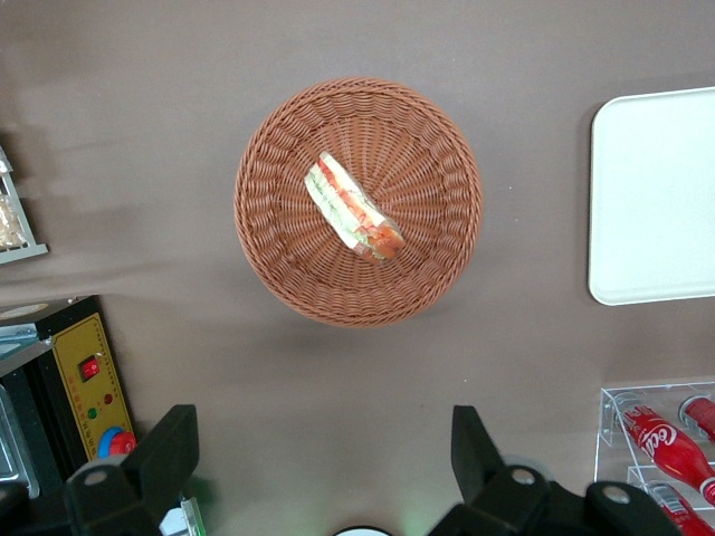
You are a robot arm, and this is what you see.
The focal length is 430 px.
<question>Camera-to-cream tray at (654, 190) range? In cm, please. Digits only.</question>
<answer>55.0</answer>
<question>Guess how far the sandwich at (352, 206) is from the lens. In cm, please. Digits only.</question>
<answer>45.9</answer>
<question>Depth reading at the round wicker basket at (280, 257)? In cm, please. Digits only.</question>
<answer>56.1</answer>
<question>what is distance of point (179, 162) to the camera
In cm, please. Digits only.</question>
<answer>55.7</answer>
<question>Please determine whether point (180, 468) is closer to the camera than point (156, 105). Answer yes or no.</question>
<answer>yes</answer>
<question>depth from camera for point (154, 187)
In cm, please. Digits only.</question>
<answer>56.5</answer>
<question>From where this photo was taken, how far away is point (111, 220)? In cm, please. Digits only.</question>
<answer>57.6</answer>
